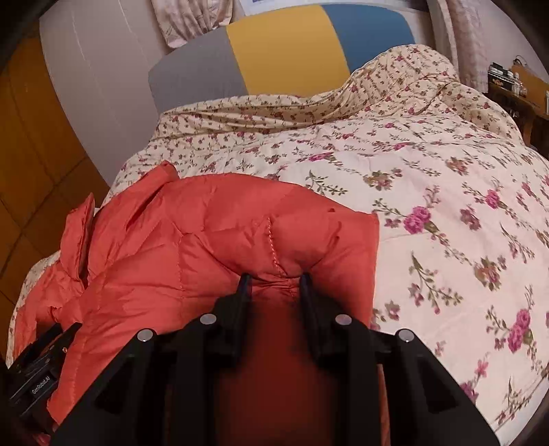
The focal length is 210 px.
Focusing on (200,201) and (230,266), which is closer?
(230,266)

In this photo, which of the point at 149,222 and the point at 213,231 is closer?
the point at 213,231

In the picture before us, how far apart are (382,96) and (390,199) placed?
28.10 inches

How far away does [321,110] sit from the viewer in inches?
22.92

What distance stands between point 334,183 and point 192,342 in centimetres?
16.0

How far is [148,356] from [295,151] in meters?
0.348

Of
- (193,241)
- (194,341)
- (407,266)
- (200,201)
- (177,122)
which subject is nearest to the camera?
(194,341)

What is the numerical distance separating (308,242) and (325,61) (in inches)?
29.80

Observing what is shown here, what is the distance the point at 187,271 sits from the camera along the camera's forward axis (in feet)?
0.402

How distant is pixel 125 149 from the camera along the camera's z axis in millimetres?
1093

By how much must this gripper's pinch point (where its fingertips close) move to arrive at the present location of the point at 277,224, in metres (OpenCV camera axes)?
(0.000, -0.040, -0.010)

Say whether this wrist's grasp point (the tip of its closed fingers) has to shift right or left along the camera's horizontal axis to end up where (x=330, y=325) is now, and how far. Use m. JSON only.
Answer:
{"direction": "right", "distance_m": 0.021}

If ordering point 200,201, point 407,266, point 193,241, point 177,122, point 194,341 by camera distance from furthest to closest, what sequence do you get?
point 177,122, point 200,201, point 193,241, point 407,266, point 194,341

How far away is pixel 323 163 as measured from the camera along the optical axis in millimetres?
200

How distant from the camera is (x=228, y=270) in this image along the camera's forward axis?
124 mm

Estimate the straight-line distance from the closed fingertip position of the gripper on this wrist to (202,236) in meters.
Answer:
0.059

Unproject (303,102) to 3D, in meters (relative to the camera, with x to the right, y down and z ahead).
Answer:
(0.089, -0.399, 0.566)

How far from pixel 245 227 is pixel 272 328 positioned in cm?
6.1

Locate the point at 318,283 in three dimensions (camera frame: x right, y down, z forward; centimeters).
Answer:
(2.3, 2.8, 10.7)

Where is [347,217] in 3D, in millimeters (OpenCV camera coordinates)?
(43, -7, 119)

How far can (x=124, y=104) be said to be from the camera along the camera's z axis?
2.830 feet

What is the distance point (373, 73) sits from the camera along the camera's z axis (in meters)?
0.534

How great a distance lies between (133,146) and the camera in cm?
108.5

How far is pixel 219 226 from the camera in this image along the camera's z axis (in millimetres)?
138

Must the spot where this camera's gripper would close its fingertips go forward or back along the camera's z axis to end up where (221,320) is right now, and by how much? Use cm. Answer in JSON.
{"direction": "back", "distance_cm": 5.2}

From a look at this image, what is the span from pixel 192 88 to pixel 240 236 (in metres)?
0.790

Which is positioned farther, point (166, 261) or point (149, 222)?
point (149, 222)
